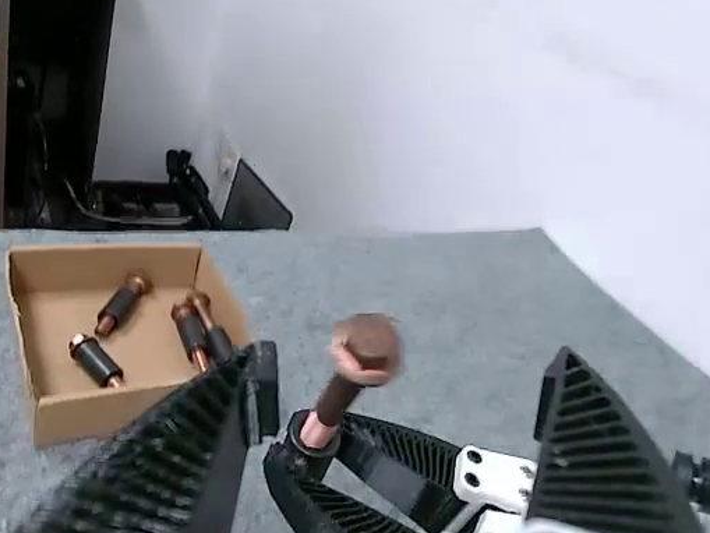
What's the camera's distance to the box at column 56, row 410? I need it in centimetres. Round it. 37 centimetres
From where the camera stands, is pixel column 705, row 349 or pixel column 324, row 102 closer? pixel column 705, row 349
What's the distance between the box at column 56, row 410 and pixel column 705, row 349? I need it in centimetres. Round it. 63 centimetres
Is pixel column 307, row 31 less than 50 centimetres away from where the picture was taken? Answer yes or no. no
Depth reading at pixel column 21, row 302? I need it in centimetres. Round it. 47 centimetres
